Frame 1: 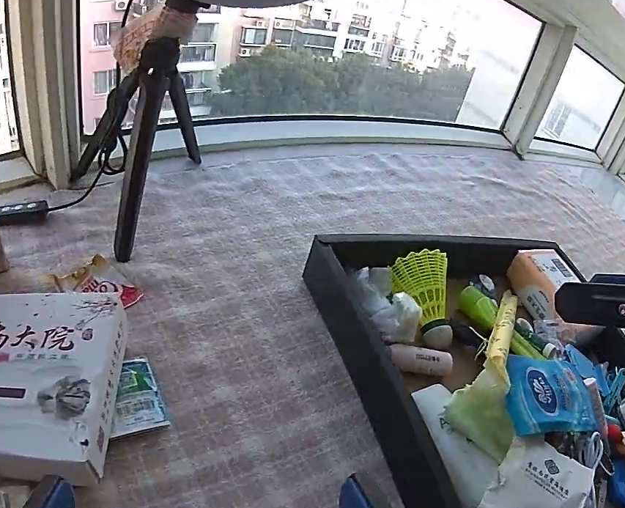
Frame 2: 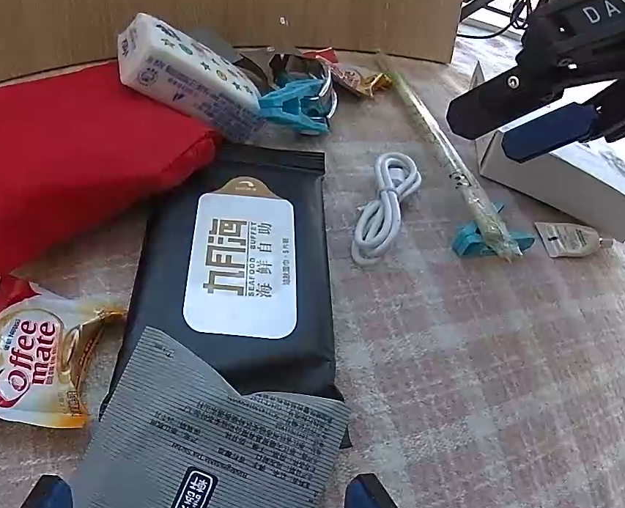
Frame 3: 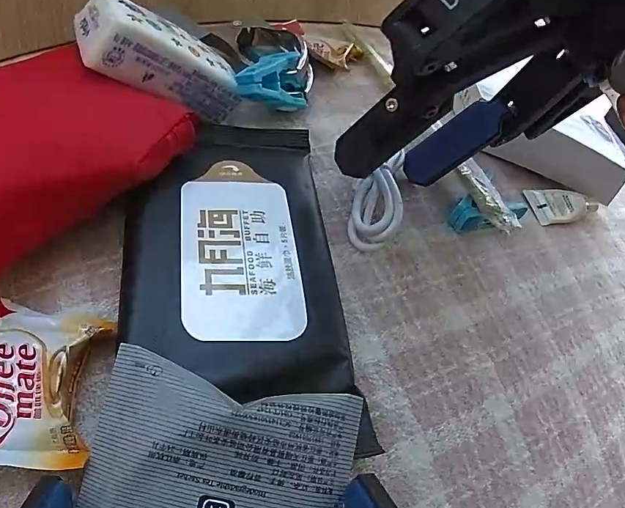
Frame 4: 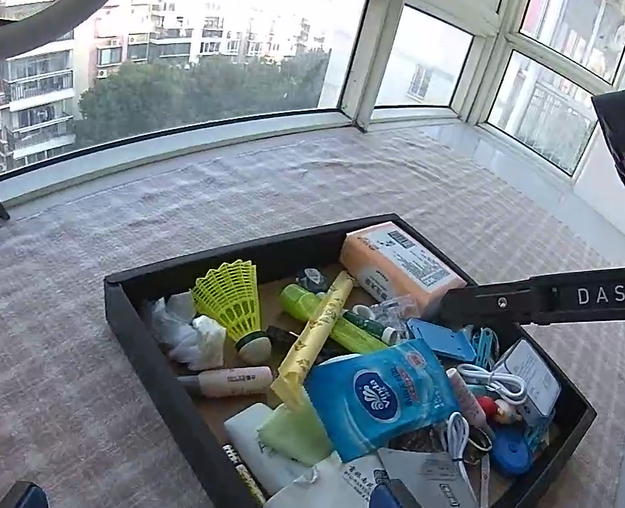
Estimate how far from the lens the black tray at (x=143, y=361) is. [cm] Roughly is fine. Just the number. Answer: 29
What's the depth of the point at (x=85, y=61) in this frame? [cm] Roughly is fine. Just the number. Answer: 46
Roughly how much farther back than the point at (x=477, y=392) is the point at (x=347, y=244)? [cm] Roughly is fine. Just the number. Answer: 9
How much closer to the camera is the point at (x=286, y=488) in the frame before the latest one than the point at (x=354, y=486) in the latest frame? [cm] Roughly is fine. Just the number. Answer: 13
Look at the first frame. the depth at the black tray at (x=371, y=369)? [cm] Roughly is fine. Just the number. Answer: 29
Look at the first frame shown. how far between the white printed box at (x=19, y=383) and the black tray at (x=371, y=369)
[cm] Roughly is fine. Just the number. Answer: 22
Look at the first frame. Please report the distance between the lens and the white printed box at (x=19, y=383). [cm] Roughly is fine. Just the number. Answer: 20
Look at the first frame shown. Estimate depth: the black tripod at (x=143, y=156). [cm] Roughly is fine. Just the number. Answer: 34
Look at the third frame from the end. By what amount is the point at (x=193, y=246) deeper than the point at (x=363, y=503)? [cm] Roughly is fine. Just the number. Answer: 7
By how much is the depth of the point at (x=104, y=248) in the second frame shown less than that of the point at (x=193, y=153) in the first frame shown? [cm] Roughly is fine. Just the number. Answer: 31
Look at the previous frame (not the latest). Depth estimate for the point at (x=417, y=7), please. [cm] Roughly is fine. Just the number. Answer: 11
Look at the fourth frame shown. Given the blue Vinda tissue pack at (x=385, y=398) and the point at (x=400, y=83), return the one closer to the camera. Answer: blue Vinda tissue pack at (x=385, y=398)
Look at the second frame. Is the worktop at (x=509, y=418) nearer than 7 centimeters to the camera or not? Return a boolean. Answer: false
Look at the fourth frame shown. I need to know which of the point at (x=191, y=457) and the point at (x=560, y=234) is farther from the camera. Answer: point at (x=560, y=234)
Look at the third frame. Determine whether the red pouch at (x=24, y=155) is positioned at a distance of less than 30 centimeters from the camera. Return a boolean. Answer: true
